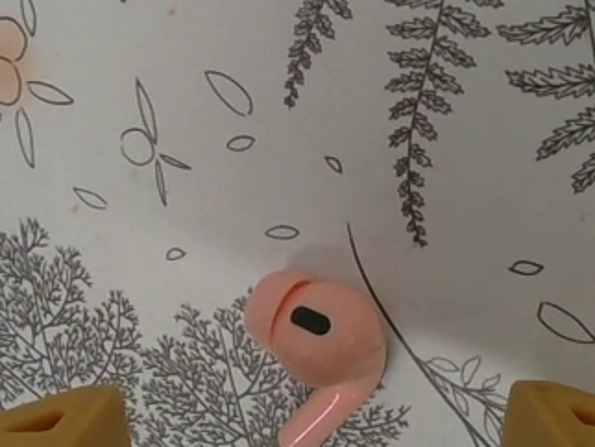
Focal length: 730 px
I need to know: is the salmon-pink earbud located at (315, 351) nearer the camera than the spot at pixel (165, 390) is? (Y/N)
Y
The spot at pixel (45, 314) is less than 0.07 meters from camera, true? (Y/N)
N
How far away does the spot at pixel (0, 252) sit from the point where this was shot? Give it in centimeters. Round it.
15 centimeters
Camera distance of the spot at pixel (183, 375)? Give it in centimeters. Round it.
13 centimeters
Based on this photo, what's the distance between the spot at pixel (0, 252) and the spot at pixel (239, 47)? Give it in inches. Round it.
3 inches
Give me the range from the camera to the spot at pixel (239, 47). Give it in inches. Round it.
4 inches
